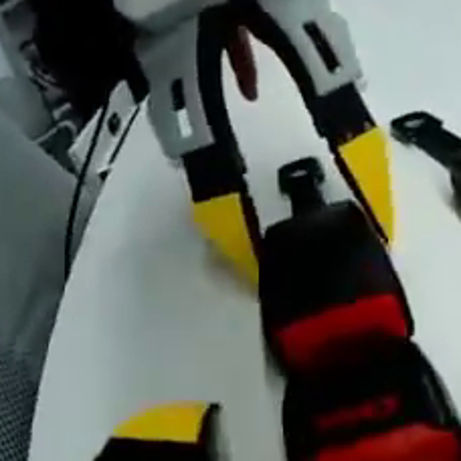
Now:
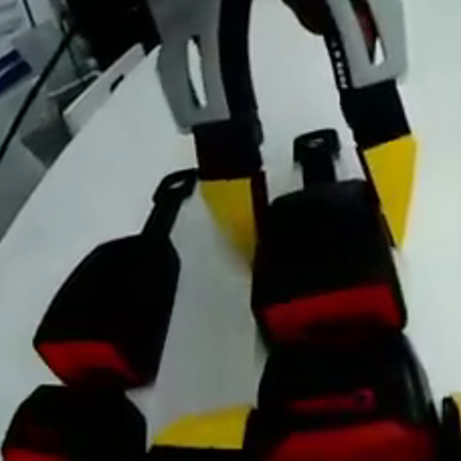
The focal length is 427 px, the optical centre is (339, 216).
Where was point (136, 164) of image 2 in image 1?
hidden
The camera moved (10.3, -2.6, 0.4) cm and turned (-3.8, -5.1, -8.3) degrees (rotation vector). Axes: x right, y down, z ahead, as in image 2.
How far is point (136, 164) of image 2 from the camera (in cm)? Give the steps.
Same point in image 1: hidden, so can't triangulate
Depth ≈ 29.5 cm
